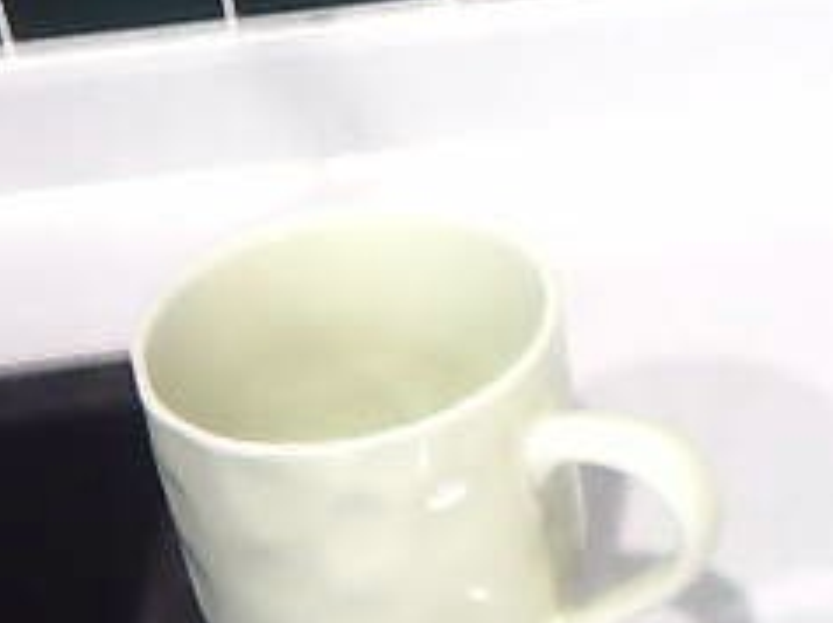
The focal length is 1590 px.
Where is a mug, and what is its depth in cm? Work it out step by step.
Location: (421, 551)
Edge pixels: (200, 600), (561, 342)
Span in the image = sqrt((561 - 200)^2 + (600 - 342)^2) = 444 px
Physical span: about 9.5 cm
Depth = focal length * physical span / span in the image = 1590 * 9.5 / 444 = 34.0 cm
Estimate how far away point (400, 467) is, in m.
0.302
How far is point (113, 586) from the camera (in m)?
0.482
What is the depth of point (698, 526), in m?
0.306
